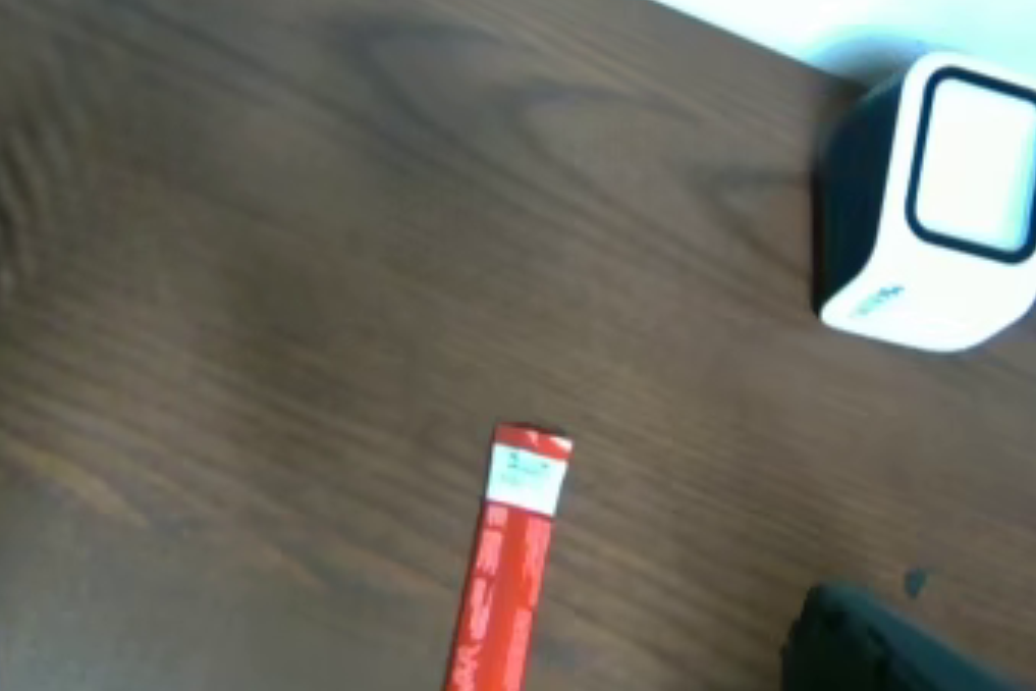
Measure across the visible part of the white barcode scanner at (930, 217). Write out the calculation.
Real size: about 14.1 cm
Opposite edges: (913, 348), (953, 57)
Apparent size = sqrt((953 - 913)^2 + (348 - 57)^2) = 294 px
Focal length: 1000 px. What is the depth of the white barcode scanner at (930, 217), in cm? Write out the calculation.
Distance from the camera = focal length * real size / apparent size = 1000 * 14.1 / 294 = 48.0 cm
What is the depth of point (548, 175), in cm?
49.1
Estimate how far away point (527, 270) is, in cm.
46.9
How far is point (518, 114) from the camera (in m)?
0.500
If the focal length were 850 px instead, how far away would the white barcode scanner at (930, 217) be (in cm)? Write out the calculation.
Distance from the camera = focal length * real size / apparent size = 850 * 14.1 / 294 = 40.8 cm
